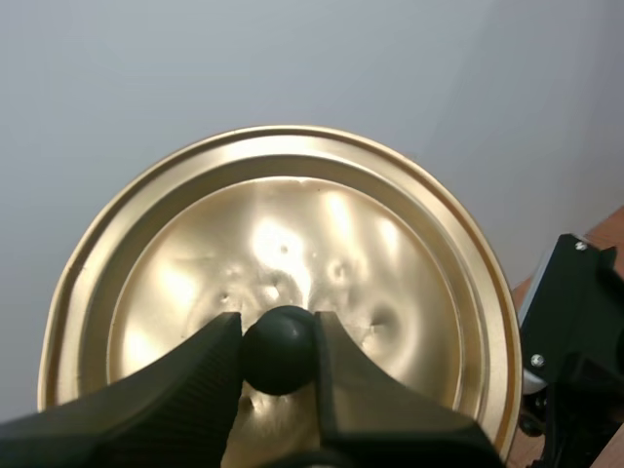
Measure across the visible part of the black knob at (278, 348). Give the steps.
Real size ≈ 2.7 cm
Endpoints: (278, 307), (278, 395)
Size in pixels = 395 - 307 = 88 px
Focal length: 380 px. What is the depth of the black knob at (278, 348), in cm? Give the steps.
Depth = focal length · real size / size in pixels = 380 · 2.7 / 88 = 11.7 cm
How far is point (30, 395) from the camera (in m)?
0.370
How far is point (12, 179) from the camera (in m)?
0.303
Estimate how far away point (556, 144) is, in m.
0.553
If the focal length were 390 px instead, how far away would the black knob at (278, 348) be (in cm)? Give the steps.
Depth = focal length · real size / size in pixels = 390 · 2.7 / 88 = 12.0 cm
